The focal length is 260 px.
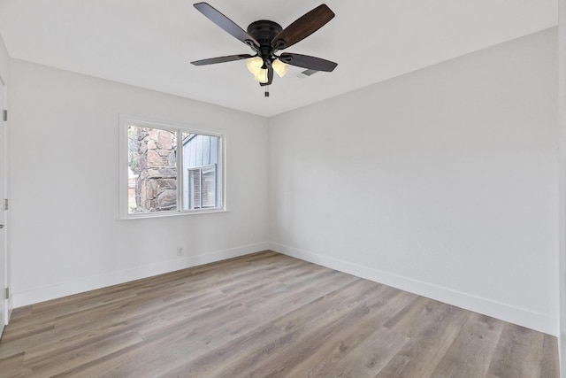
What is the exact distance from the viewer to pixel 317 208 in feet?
13.6

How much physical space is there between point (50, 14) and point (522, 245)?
438 centimetres

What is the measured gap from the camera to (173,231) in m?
3.79

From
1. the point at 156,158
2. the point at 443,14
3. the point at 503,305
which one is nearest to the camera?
the point at 443,14

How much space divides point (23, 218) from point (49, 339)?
135cm

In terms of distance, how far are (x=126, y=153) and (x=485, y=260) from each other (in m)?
4.25

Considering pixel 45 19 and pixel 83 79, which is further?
pixel 83 79

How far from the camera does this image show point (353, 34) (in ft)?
7.51

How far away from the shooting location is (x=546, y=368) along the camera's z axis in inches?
71.9

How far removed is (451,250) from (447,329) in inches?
32.0

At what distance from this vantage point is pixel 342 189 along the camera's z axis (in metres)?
3.77

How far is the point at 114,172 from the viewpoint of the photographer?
10.8 ft

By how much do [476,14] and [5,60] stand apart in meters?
4.15

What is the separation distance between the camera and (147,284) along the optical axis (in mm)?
3291

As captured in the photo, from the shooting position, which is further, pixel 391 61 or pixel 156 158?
pixel 156 158

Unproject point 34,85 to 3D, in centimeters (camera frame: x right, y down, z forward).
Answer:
(-265, -110, 278)

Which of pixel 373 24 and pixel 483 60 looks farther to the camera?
pixel 483 60

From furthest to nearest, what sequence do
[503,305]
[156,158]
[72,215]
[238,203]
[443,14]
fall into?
[238,203] → [156,158] → [72,215] → [503,305] → [443,14]

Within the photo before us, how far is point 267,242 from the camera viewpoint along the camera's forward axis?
4973 millimetres

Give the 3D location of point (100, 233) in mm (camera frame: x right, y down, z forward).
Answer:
(-2236, 541, 3188)

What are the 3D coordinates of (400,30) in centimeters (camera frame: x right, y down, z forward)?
(100, -135, 221)

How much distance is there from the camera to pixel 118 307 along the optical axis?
2699 millimetres

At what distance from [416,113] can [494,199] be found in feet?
3.94
